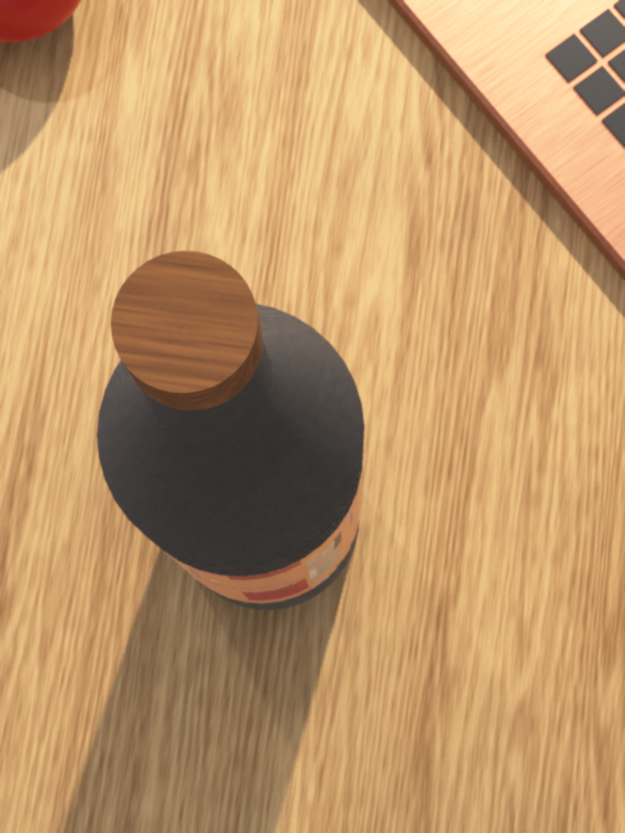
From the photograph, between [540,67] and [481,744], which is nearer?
[481,744]

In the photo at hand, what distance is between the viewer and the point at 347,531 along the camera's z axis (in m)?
0.47

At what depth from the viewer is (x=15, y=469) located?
0.59 metres

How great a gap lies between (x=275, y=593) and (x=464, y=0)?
0.922 feet

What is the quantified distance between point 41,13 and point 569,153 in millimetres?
229

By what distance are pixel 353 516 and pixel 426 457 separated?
12.3cm

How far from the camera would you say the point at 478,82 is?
0.60m

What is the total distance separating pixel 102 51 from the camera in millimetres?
625

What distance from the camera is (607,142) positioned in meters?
0.60

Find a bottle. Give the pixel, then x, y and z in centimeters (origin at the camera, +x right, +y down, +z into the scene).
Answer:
[231,433], at (-1.9, 0.4, 33.0)

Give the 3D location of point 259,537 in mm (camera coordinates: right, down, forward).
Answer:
(-14, 33, 381)

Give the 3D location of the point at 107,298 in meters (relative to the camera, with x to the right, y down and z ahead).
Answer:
(-0.087, -0.050, 0.602)

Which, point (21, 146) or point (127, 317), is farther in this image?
point (21, 146)

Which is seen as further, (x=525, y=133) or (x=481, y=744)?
(x=525, y=133)

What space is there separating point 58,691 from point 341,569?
12.5 cm

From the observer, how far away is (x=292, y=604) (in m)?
0.57

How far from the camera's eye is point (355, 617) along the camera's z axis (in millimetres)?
572

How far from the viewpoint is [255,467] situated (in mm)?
355
